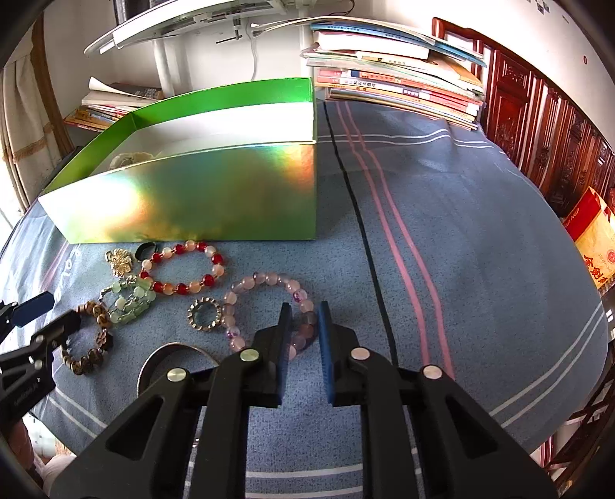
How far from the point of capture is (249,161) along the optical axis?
113 mm

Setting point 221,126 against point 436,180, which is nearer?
point 436,180

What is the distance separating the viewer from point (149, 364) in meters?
0.105

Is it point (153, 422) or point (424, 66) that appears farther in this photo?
point (424, 66)

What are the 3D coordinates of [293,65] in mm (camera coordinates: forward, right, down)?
(453, -27, -455)

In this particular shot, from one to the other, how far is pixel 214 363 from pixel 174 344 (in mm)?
26

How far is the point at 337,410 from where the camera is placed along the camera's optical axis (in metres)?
0.096

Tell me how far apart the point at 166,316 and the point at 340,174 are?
0.610 ft

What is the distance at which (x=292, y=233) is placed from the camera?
0.514ft

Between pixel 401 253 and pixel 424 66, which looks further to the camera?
pixel 424 66

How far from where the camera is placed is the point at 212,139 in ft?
0.928

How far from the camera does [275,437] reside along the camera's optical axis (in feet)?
0.287

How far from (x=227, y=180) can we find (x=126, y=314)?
0.115 meters

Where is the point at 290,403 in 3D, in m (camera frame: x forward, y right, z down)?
(0.099, -0.007, 0.076)

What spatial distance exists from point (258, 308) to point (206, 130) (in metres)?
0.273

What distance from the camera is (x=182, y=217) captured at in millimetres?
144

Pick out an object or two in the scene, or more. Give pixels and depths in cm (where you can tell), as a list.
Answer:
- small studded ring (192, 311)
- shiny green box (192, 192): 12.8 cm
- metal charm (121, 261): 14.5 cm
- red-and-peach bracelet (210, 280)
- pale pink bead bracelet (250, 284)
- carved wooden screen (542, 128)

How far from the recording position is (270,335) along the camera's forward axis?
0.089 metres
